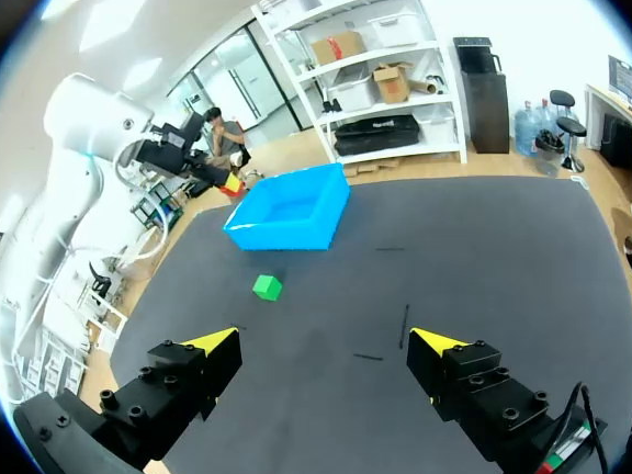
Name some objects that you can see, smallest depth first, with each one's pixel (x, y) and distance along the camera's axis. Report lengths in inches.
1. green cube: [268, 288], 13.8 in
2. blue plastic bin: [302, 210], 19.8 in
3. black cabinet: [486, 97], 44.0 in
4. cardboard box: [392, 81], 46.6 in
5. white metal shelf: [417, 99], 49.0 in
6. white metal shelf: [419, 148], 62.5 in
7. black bag: [376, 134], 65.3 in

